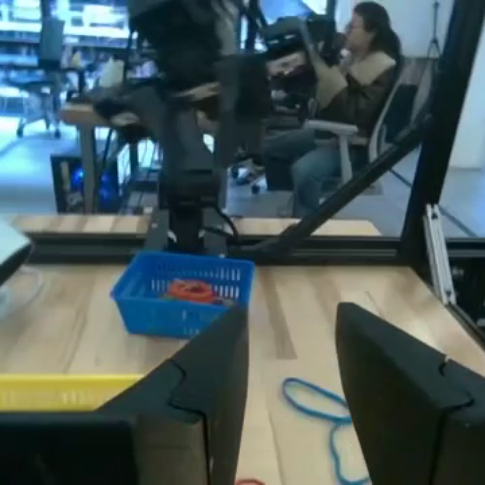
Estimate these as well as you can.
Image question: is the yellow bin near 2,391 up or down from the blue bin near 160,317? Down
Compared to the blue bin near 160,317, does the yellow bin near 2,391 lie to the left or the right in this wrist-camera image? Left
